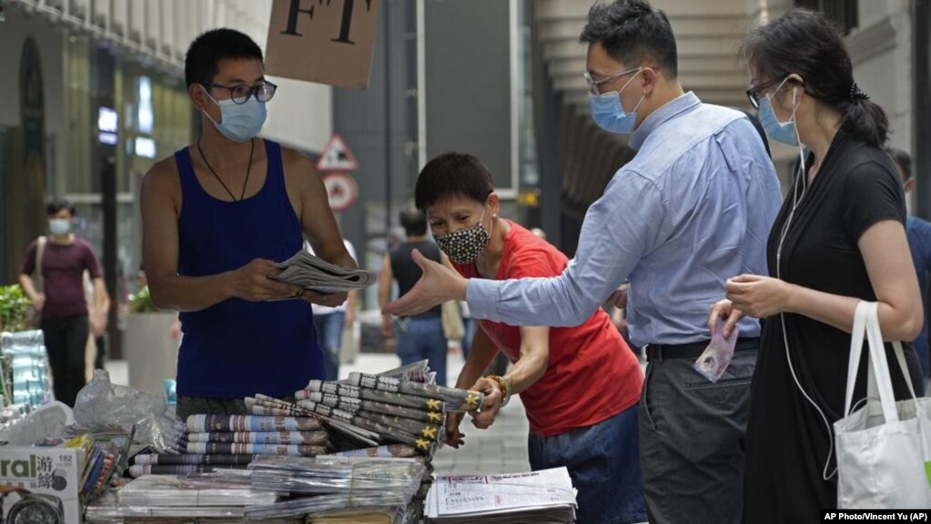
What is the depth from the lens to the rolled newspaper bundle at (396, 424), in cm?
707.8
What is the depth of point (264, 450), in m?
7.039
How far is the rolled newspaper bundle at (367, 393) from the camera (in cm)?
711.7
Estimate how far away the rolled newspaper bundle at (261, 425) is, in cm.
712.9
